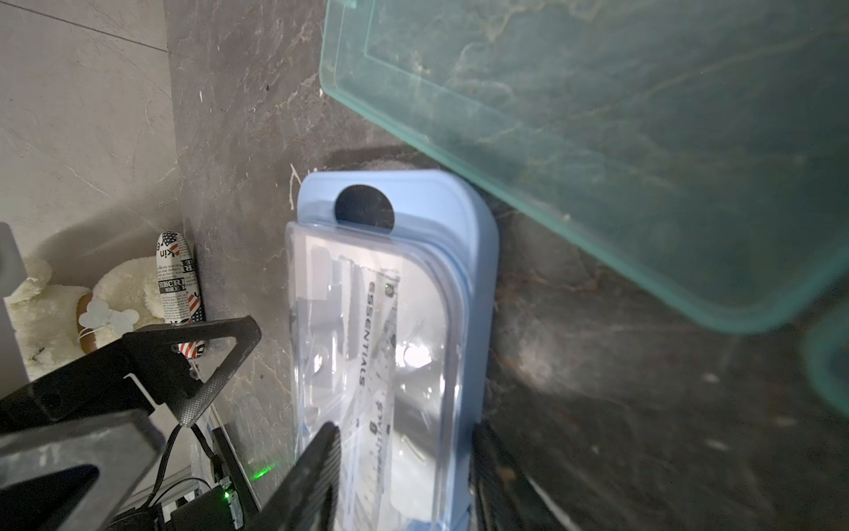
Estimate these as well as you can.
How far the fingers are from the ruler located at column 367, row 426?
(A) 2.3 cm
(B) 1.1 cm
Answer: (A)
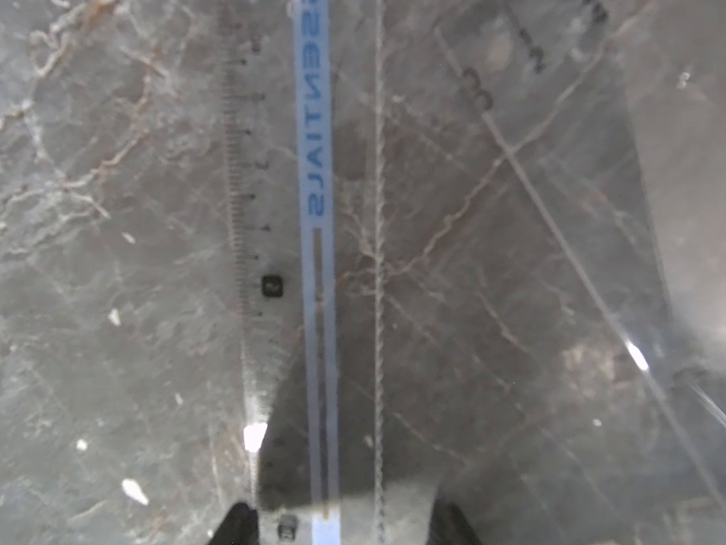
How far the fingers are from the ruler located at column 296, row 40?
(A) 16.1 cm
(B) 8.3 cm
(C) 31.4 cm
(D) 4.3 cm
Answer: (B)
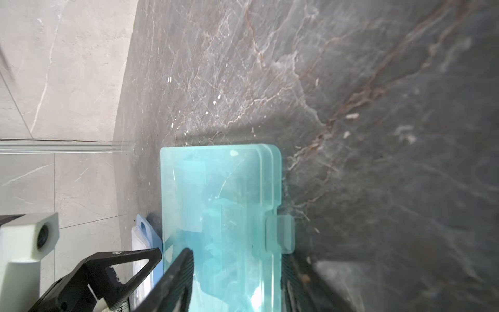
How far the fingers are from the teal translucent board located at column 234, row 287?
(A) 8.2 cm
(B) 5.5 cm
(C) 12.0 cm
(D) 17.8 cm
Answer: (B)
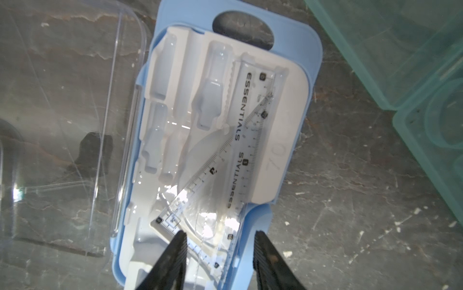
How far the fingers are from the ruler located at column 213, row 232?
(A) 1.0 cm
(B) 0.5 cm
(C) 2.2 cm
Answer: (C)
